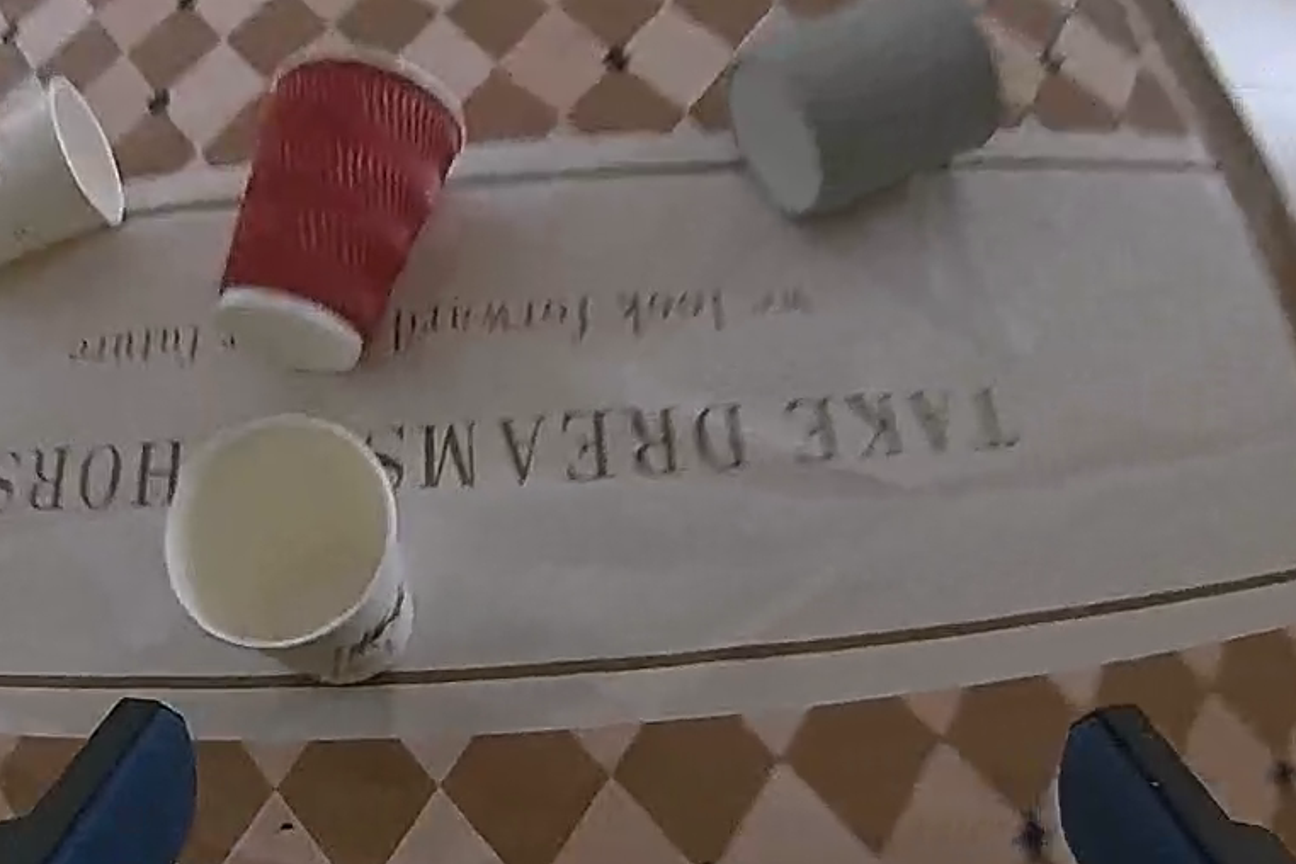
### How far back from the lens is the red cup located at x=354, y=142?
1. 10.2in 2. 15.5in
2.

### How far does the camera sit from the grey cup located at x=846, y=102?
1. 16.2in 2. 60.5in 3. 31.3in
1.

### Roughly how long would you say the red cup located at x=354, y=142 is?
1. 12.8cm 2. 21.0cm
1.

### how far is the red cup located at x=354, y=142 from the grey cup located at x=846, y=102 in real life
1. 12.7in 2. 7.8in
2.

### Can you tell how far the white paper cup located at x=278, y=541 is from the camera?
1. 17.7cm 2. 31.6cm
2.

